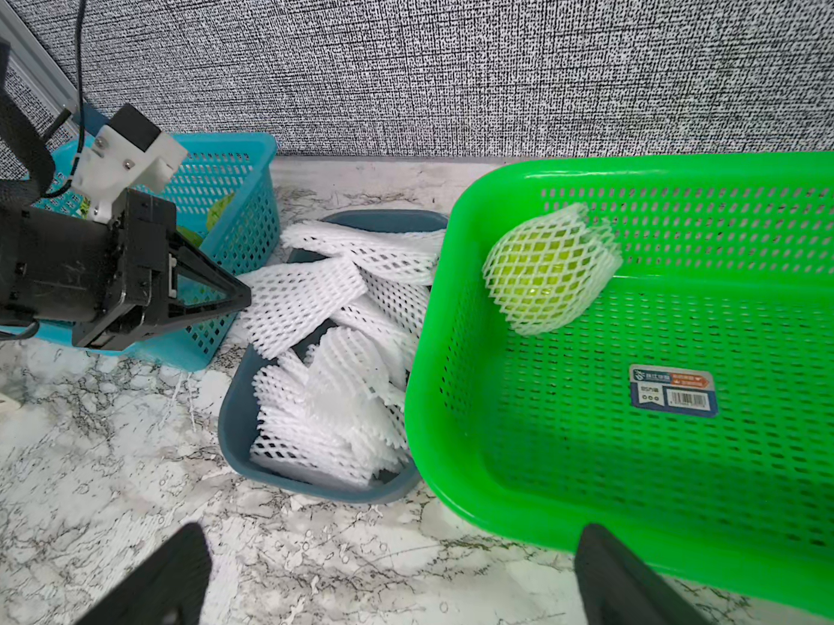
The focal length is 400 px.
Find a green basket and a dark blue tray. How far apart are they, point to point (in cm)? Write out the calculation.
Green basket: pixel (803, 279), depth ≈ 31.6 cm
Dark blue tray: pixel (239, 414), depth ≈ 31.6 cm
Gap across the image ≈ 45.5 cm
Depth gap = 31.6 - 31.6 = 0.0 cm
Straight-line distance = √(gap across the image² + depth gap²) = √(45.5² + 0.0²) = 45.5 cm
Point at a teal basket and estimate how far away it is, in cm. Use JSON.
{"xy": [227, 161], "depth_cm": 46.4}
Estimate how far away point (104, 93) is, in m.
0.66
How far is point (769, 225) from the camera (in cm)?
29.8
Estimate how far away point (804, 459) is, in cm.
26.8
